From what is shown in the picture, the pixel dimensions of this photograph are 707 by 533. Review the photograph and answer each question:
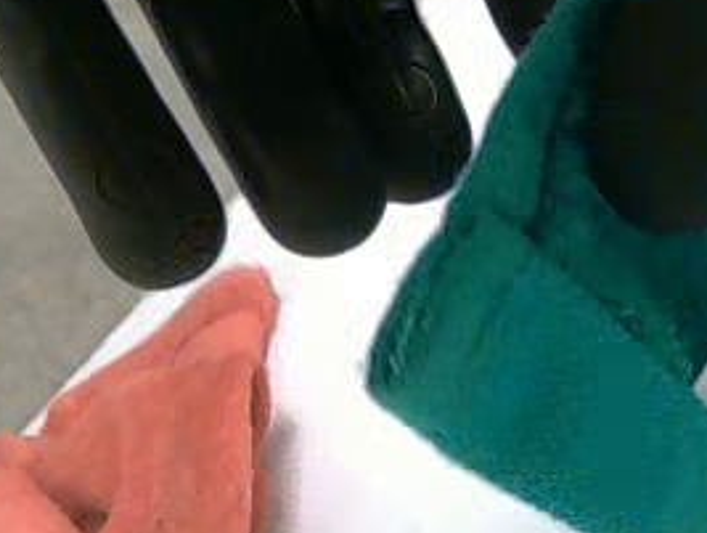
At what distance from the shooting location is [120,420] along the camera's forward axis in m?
0.430

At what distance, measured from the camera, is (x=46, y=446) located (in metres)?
0.506

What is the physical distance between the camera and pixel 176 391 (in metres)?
0.446

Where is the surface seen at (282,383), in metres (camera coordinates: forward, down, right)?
(0.543, 0.060, -0.036)

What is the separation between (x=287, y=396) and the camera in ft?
1.750

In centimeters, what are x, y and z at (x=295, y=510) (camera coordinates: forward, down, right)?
(46.7, 10.9, -2.5)

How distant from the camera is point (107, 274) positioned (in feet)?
2.417

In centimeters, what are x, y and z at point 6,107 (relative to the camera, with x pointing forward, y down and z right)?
(68.1, -10.2, -22.0)

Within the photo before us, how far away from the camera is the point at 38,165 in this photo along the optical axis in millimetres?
699

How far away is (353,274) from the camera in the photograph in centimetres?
57.2

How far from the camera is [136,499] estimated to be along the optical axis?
0.379m

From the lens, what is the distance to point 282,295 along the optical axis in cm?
60.9
